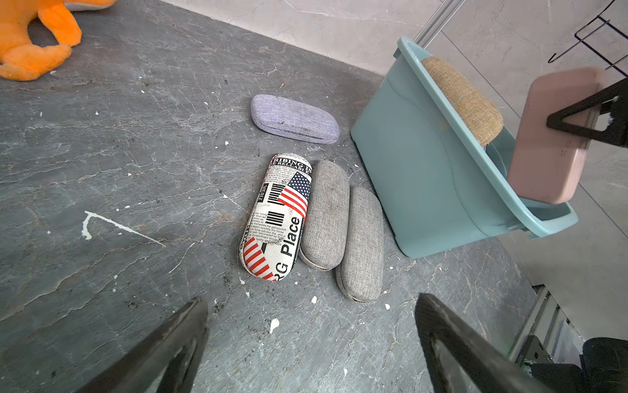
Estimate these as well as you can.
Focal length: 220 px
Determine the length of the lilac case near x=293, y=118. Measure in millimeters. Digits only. 156
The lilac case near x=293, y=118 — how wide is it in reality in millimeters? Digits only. 61
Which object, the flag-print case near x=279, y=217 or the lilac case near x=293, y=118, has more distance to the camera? lilac case
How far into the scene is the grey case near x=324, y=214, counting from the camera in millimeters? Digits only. 276
